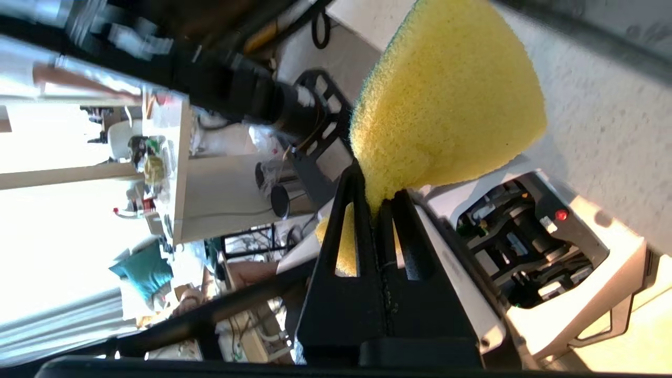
Operator: what depth is pixel (251, 252) at
A rough figure will do. Tell me briefly.
Robot: It's 8 feet away.
Operator: What's the distance from my viewpoint to pixel (595, 290)? A rough figure will do. Tell me briefly.
Robot: Somewhere near 3 feet.
Operator: In this photo, does pixel (458, 221) lie less than 5 feet from the point the shot was taken from? Write 1 for yes and 0 for no.
Robot: 1
Operator: Length of the straight line joining pixel (623, 44) and pixel (54, 223)? A rough figure will do. Tell me briefly.
Robot: Best guess: 14 feet.
Operator: Given pixel (54, 223) and pixel (135, 246), return the one farther from the camera. Tell me briefly.
Robot: Looks like pixel (135, 246).
Operator: How far back from the lens is pixel (14, 228)? A rough figure will do. Tell me briefly.
Robot: Roughly 10 feet from the viewpoint.
